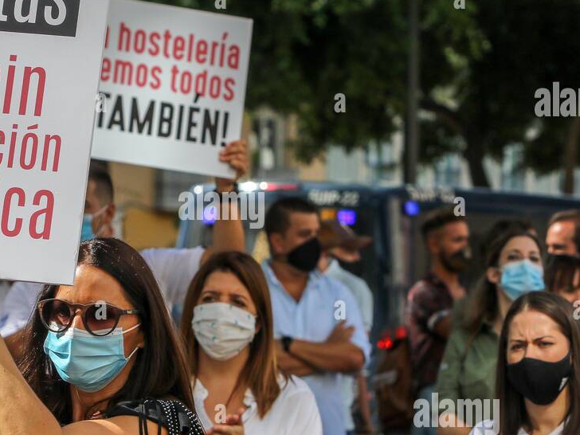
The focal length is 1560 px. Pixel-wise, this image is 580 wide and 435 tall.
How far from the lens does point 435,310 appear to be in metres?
8.14

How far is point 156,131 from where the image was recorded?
6.73m

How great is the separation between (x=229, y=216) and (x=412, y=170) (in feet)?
45.3

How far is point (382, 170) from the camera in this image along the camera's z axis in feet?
101

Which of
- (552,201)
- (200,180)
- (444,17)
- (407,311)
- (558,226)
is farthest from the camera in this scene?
(200,180)

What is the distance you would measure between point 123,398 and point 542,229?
27.2ft

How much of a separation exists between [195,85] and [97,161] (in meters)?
0.54

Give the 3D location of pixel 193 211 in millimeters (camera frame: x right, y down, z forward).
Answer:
(-505, -32, 8230)

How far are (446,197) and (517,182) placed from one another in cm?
2992

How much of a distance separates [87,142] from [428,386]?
4703mm

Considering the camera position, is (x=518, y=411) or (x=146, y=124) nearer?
(x=518, y=411)

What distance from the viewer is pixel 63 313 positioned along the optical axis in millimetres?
3431

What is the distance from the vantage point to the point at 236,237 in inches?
239

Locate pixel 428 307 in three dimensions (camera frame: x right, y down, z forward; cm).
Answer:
(72, 46, 814)

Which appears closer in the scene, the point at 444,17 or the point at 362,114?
the point at 444,17

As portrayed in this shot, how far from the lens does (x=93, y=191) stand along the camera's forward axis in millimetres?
6240

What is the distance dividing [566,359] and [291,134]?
3318 cm

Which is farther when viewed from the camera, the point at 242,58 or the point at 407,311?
the point at 407,311

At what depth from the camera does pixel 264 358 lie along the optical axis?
512 centimetres

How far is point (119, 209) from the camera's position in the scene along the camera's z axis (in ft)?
71.6

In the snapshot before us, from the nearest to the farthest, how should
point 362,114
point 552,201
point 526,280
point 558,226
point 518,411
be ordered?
point 518,411, point 526,280, point 558,226, point 552,201, point 362,114

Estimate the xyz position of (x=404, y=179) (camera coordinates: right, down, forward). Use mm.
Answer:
(1610, -533, 22167)

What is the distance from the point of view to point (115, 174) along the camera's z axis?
33.7 metres
